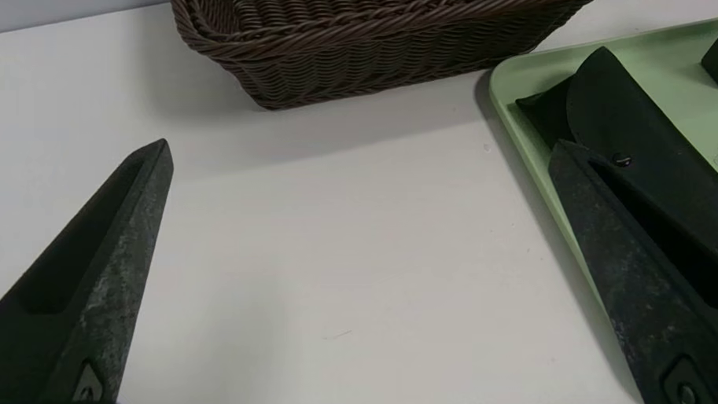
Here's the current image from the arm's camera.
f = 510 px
Is distance camera to the spot at (706, 135) smaller than 500 millimetres?
A. Yes B. No
A
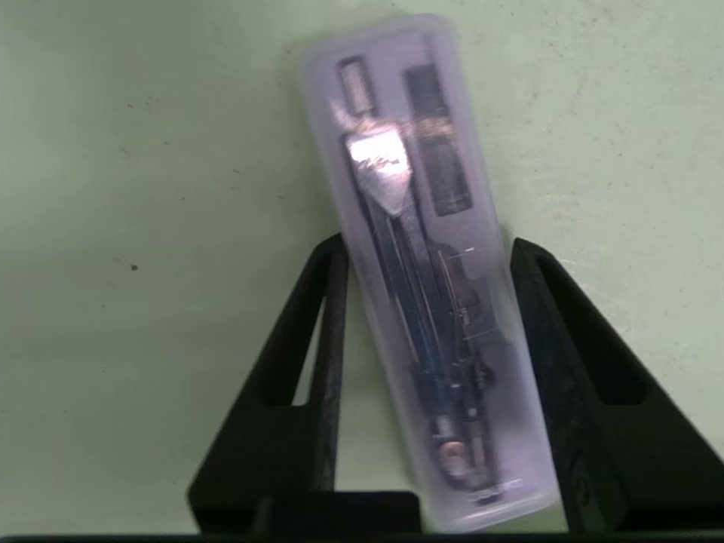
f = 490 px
Is distance camera to the spot at (115, 218) smaller than 50 millimetres?
A. Yes B. No
B
